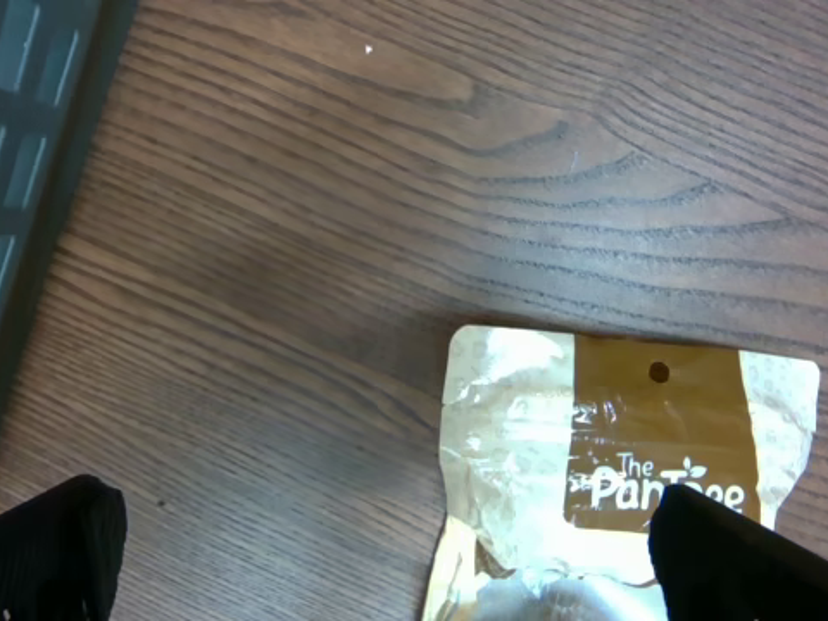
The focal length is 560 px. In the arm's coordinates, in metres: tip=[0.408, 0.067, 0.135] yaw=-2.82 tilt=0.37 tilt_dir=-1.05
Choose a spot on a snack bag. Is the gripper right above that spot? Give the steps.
Snack bag: at (590, 420)
Going straight down, the gripper lands at: (403, 361)
Error right in the picture ≈ 0.066 m
Error up in the picture ≈ -0.011 m
Picture right, in the arm's axes = (cos(yaw), sin(yaw)) = (cos(-2.82), sin(-2.82)) = (-0.949, -0.316)
Picture up, in the arm's axes = (-sin(yaw), cos(yaw)) = (0.316, -0.949)
Move = error right · picture right + error up · picture up = 0.066 · (-0.949, -0.316) + (-0.011) · (0.316, -0.949) = (-0.066, -0.010) m
Goal = tip + move = (0.408, 0.067) + (-0.066, -0.010) = (0.342, 0.057) m
Length of the move = √((-0.066)² + (-0.010)²) = 0.067 m
Lined up (within 0.02 m)? 0.067 ≥ 0.02, so no
